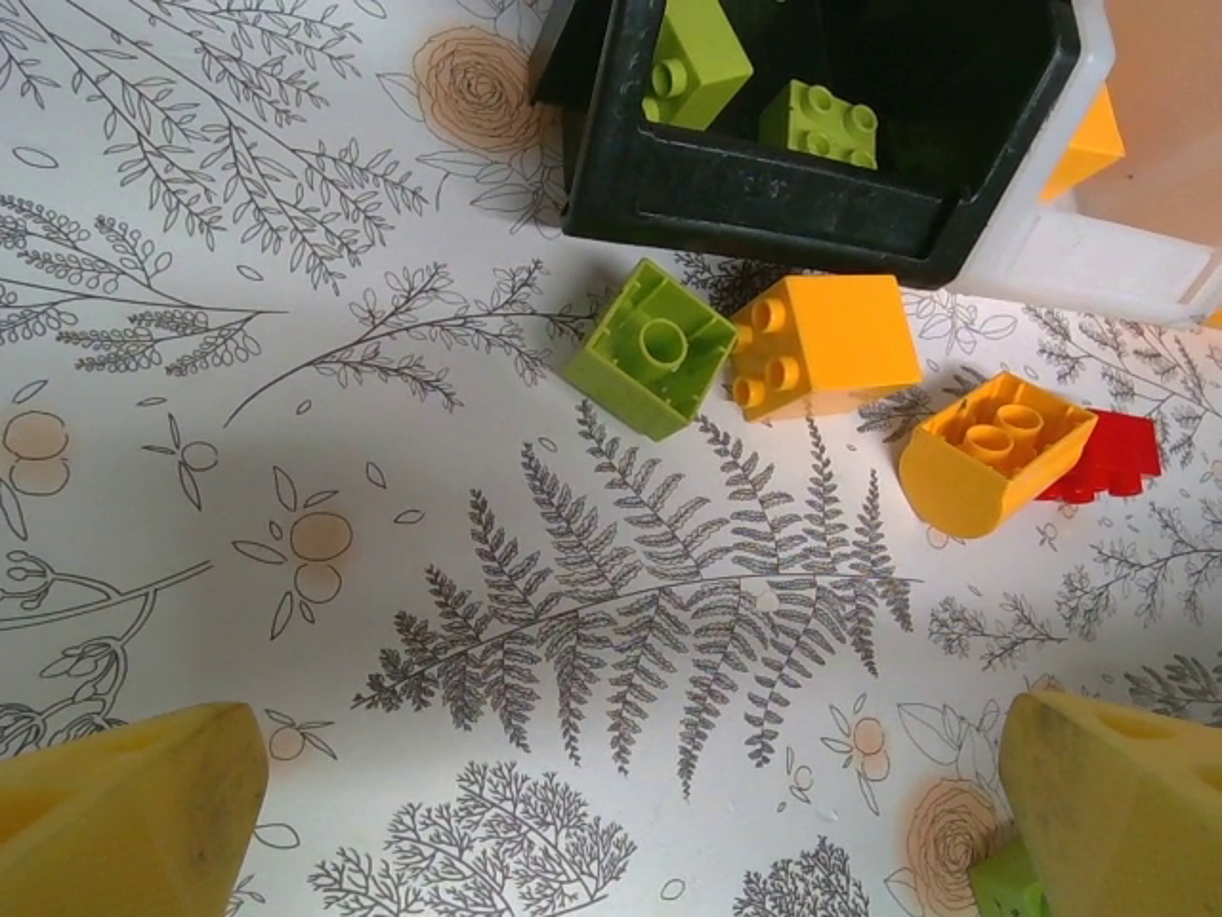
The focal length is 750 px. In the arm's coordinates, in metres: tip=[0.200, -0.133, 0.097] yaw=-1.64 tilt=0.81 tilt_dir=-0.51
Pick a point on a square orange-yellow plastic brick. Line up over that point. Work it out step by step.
Square orange-yellow plastic brick: at (825, 344)
Going straight down, the gripper lands at: (474, 700)
Error right in the image ≈ 0.080 m
Error up in the image ≈ 0.087 m
Image right, in the arm's axes = (cos(yaw), sin(yaw)) = (cos(-1.64), sin(-1.64)) = (-0.069, -0.998)
Image up, in the arm's axes = (-sin(yaw), cos(yaw)) = (0.998, -0.069)
Move = error right · image right + error up · image up = 0.080 · (-0.069, -0.998) + 0.087 · (0.998, -0.069) = (0.081, -0.086) m
Goal = tip + move = (0.200, -0.133) + (0.081, -0.086) = (0.281, -0.219) m
Length of the move = √(0.081² + (-0.086)²) = 0.118 m
Lined up already (within 0.02 m)? 0.118 ≥ 0.02, so no
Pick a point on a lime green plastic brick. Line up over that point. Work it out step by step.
Lime green plastic brick: at (650, 348)
Going straight down, the gripper lands at: (474, 700)
Error right in the image ≈ 0.039 m
Error up in the image ≈ 0.087 m
Image right, in the arm's axes = (cos(yaw), sin(yaw)) = (cos(-1.64), sin(-1.64)) = (-0.069, -0.998)
Image up, in the arm's axes = (-sin(yaw), cos(yaw)) = (0.998, -0.069)
Move = error right · image right + error up · image up = 0.039 · (-0.069, -0.998) + 0.087 · (0.998, -0.069) = (0.084, -0.045) m
Goal = tip + move = (0.200, -0.133) + (0.084, -0.045) = (0.284, -0.178) m
Length of the move = √(0.084² + (-0.045)²) = 0.095 m
Lined up already (within 0.02 m)? 0.095 ≥ 0.02, so no
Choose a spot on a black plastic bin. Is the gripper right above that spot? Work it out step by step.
Black plastic bin: at (802, 191)
Going straight down, the gripper lands at: (474, 700)
Error right in the image ≈ 0.070 m
Error up in the image ≈ 0.123 m
Image right, in the arm's axes = (cos(yaw), sin(yaw)) = (cos(-1.64), sin(-1.64)) = (-0.069, -0.998)
Image up, in the arm's axes = (-sin(yaw), cos(yaw)) = (0.998, -0.069)
Move = error right · image right + error up · image up = 0.070 · (-0.069, -0.998) + 0.123 · (0.998, -0.069) = (0.118, -0.078) m
Goal = tip + move = (0.200, -0.133) + (0.118, -0.078) = (0.318, -0.211) m
Length of the move = √(0.118² + (-0.078)²) = 0.141 m
Lined up (within 0.02 m)? 0.141 ≥ 0.02, so no
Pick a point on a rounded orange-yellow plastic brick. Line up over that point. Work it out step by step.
Rounded orange-yellow plastic brick: at (993, 449)
Going straight down, the gripper lands at: (474, 700)
Error right in the image ≈ 0.148 m
Error up in the image ≈ 0.068 m
Image right, in the arm's axes = (cos(yaw), sin(yaw)) = (cos(-1.64), sin(-1.64)) = (-0.069, -0.998)
Image up, in the arm's axes = (-sin(yaw), cos(yaw)) = (0.998, -0.069)
Move = error right · image right + error up · image up = 0.148 · (-0.069, -0.998) + 0.068 · (0.998, -0.069) = (0.058, -0.152) m
Goal = tip + move = (0.200, -0.133) + (0.058, -0.152) = (0.258, -0.285) m
Length of the move = √(0.058² + (-0.152)²) = 0.163 m
Lined up already (within 0.02 m)? 0.163 ≥ 0.02, so no
